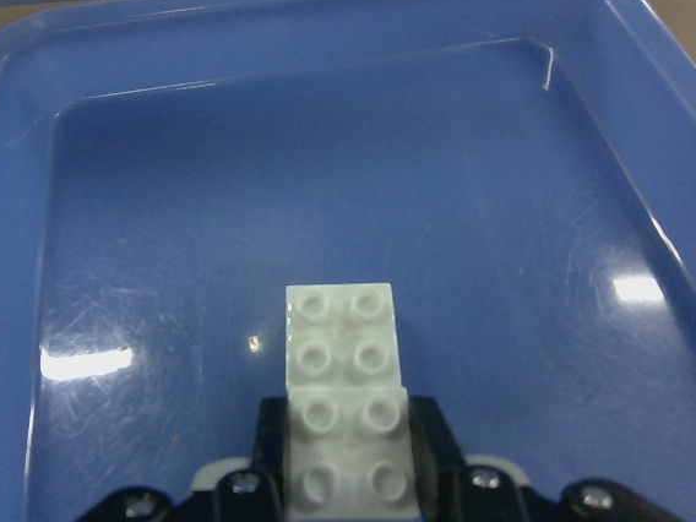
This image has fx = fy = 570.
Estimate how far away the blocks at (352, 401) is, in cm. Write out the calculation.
Actual size ≈ 3.2 cm
Endpoints: (289, 404), (409, 400)
Size in pixels = sqrt((409 - 289)^2 + (404 - 400)^2) = 120 px
Depth = focal length * actual size / size in pixels = 570 * 3.2 / 120 = 15.2 cm
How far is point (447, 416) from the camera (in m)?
0.171
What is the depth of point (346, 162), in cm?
22.3
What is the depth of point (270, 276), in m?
0.197
